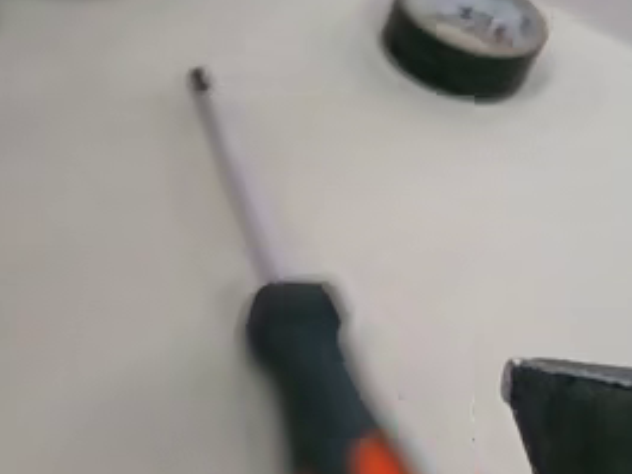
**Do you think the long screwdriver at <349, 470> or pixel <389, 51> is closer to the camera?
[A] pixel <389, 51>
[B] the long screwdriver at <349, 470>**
B

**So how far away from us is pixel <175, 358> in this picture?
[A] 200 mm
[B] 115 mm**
A

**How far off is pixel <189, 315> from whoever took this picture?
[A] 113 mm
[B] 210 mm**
B

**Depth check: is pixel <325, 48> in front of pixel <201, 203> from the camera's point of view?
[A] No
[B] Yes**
A

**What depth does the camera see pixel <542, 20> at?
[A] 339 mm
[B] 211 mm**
A

